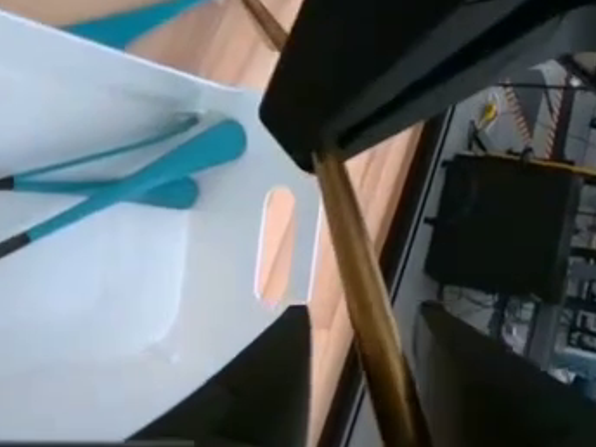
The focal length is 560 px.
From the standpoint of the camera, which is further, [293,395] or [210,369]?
[210,369]

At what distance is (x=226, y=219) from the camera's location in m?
0.289

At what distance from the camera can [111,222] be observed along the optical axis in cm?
26.3

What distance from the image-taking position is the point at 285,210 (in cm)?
37.6

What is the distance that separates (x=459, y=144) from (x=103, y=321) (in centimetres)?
261.4

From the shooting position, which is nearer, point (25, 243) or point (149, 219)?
point (25, 243)

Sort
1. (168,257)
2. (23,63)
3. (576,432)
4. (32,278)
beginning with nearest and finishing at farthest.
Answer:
1. (576,432)
2. (23,63)
3. (32,278)
4. (168,257)

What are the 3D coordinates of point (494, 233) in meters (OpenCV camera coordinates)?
(0.824, 0.040, 2.323)

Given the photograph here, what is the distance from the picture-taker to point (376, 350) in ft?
0.282

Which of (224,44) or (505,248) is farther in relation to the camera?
(505,248)

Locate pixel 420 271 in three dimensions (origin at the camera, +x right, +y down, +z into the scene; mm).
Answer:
(539, 210, 2458)

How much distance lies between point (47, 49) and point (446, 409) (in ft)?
0.572

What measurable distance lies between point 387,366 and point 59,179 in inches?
7.61

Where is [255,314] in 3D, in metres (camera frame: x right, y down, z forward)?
(-0.021, 0.045, 0.276)

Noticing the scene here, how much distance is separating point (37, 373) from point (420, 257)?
7.592ft

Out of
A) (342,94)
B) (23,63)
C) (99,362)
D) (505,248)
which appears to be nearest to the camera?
(342,94)

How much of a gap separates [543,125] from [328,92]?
406.6 cm

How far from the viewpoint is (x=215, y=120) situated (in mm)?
270

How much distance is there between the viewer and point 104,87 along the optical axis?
0.786ft

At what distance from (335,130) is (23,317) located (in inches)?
7.55

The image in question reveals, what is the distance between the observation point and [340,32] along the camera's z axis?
0.093 m

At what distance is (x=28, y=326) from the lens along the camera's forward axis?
237 mm

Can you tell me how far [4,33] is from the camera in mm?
178
